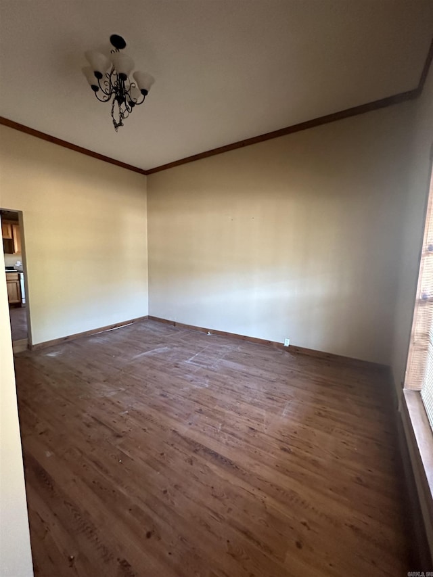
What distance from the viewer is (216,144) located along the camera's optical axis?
3697 millimetres

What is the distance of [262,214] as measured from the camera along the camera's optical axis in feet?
11.7

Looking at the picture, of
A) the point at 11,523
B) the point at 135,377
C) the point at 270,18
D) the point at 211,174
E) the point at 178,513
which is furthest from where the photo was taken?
the point at 211,174

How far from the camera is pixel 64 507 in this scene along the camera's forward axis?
1.29 metres

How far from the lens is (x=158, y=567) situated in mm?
1052

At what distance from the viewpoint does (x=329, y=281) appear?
313 centimetres

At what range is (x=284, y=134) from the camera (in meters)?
3.24

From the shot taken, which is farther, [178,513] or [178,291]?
[178,291]

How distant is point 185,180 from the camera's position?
432 cm

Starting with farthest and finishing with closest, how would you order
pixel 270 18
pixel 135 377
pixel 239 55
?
1. pixel 135 377
2. pixel 239 55
3. pixel 270 18

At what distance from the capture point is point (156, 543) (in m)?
1.14

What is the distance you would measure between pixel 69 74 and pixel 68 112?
0.72m

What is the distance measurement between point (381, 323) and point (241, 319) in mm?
1936

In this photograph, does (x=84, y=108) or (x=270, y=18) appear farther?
(x=84, y=108)

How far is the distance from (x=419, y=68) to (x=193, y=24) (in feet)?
6.89

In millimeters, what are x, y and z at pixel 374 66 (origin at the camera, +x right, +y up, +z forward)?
(1464, 2057, 2121)

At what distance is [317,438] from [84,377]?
248 cm

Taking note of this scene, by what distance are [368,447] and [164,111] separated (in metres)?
3.96

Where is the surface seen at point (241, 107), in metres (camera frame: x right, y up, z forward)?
(0.30, 2.16, 2.74)

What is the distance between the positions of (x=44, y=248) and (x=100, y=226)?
3.23 feet

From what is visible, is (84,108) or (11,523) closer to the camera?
(11,523)

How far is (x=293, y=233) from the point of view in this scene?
3.33 metres

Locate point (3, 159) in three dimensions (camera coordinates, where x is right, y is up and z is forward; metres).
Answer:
(-2.74, 1.66, 2.95)
